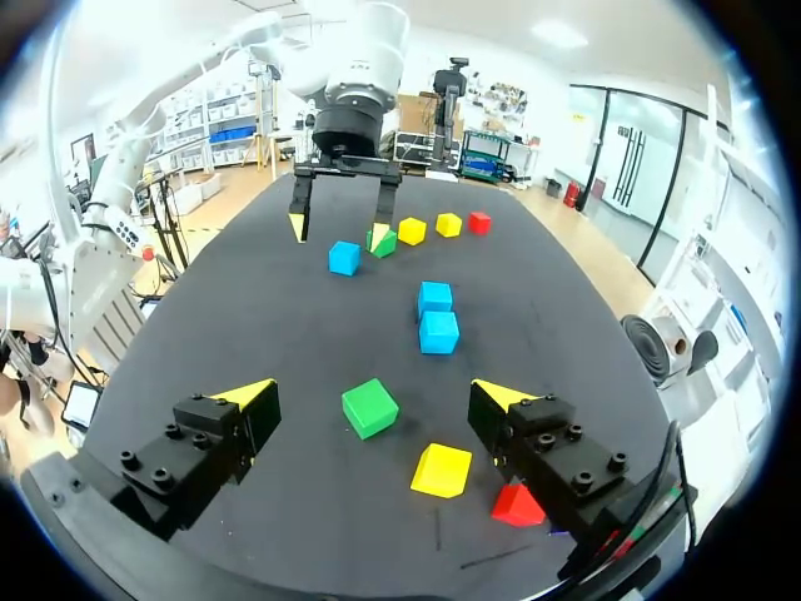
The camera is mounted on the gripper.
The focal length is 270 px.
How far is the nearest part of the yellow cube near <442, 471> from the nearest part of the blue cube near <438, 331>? 10.1 cm
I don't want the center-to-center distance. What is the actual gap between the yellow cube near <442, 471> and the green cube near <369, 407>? 3.3 cm
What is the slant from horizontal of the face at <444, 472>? 2°
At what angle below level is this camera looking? 42°
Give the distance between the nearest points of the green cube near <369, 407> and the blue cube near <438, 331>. 6.6 cm
